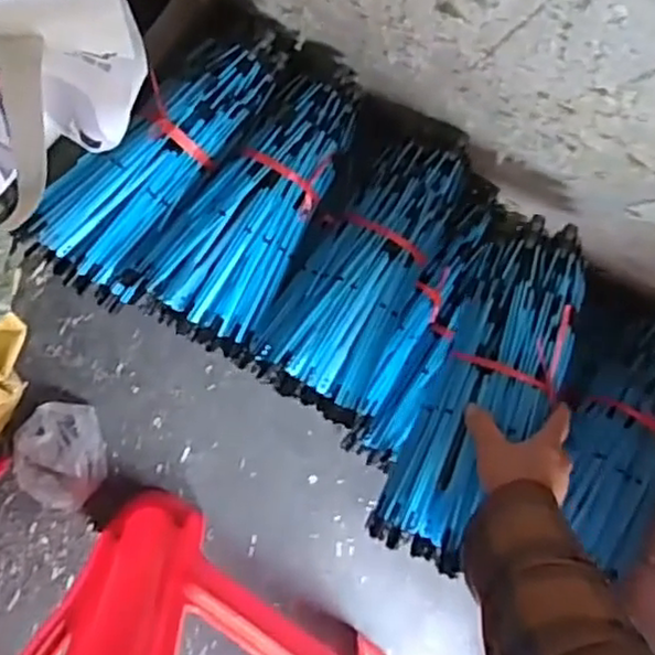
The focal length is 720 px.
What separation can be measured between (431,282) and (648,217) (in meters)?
0.266

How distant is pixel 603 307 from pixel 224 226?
1.653 feet

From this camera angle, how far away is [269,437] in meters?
0.923

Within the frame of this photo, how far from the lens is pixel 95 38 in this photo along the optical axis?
0.448 metres

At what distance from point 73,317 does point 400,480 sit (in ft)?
1.498

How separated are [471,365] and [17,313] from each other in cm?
54.8

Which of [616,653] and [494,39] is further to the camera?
[494,39]

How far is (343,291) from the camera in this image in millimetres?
700

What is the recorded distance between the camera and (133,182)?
2.291 feet

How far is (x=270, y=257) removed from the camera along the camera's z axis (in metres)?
0.729

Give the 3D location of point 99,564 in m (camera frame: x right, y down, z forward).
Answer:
(-0.244, 0.246, 0.842)

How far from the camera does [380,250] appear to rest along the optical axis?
0.704 meters

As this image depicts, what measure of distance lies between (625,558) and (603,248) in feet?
1.071

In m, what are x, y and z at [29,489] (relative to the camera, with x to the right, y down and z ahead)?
(-0.345, 0.179, 0.897)

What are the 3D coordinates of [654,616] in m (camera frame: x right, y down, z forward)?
(0.333, 0.287, 0.779)

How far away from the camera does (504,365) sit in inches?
24.98

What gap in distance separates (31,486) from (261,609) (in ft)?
0.999

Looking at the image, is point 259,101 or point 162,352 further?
point 162,352

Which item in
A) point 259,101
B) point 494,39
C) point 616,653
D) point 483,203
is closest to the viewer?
point 616,653

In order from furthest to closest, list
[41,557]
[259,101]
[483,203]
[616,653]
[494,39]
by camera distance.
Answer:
1. [41,557]
2. [483,203]
3. [259,101]
4. [494,39]
5. [616,653]

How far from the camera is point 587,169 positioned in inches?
24.01

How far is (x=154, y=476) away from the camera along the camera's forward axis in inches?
35.91

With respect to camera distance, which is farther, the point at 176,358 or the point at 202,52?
the point at 176,358
